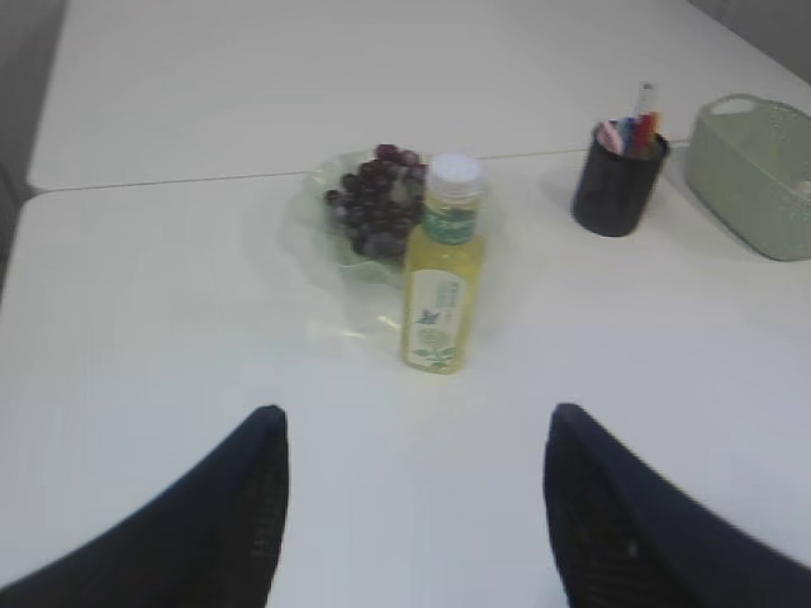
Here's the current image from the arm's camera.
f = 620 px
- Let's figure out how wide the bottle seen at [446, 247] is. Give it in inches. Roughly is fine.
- About 2 in, judging by the image.
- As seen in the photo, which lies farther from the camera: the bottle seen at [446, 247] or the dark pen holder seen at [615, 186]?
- My answer is the dark pen holder.
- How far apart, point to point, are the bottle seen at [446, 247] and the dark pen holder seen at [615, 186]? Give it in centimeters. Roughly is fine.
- Estimated: 30 cm.
